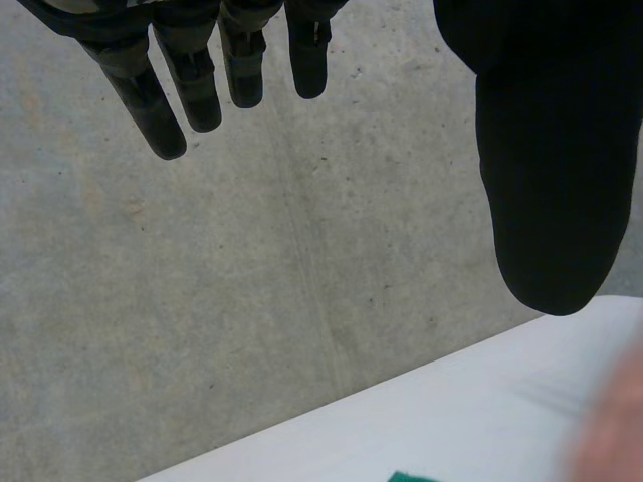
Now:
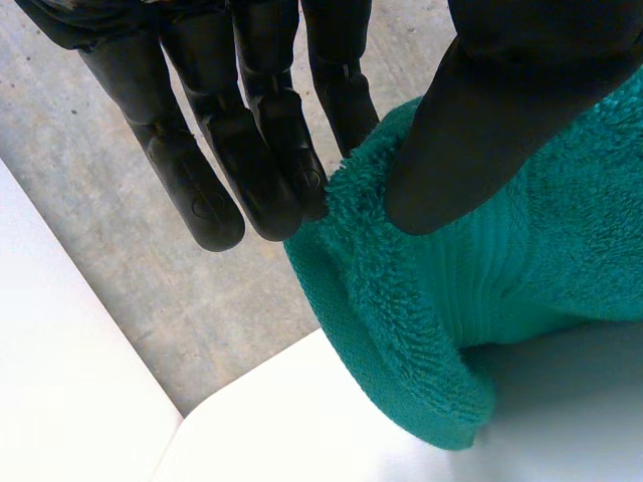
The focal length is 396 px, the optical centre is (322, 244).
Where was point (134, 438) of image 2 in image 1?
out of view
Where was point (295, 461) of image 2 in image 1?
out of view
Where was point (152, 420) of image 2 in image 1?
out of view
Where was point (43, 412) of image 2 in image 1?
out of view
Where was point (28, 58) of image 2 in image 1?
out of view
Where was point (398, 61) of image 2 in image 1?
[306, 242]
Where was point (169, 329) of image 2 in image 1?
out of view
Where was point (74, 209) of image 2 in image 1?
out of view
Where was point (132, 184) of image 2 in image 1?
[13, 284]
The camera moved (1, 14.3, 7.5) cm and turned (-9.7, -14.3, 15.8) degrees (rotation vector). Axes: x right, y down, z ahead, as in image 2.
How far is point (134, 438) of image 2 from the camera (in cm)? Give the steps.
In image 1: out of view, so can't triangulate
Depth ≈ 48.9 cm
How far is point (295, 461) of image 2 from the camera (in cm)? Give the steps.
In image 1: out of view, so can't triangulate
Depth ≈ 33.2 cm
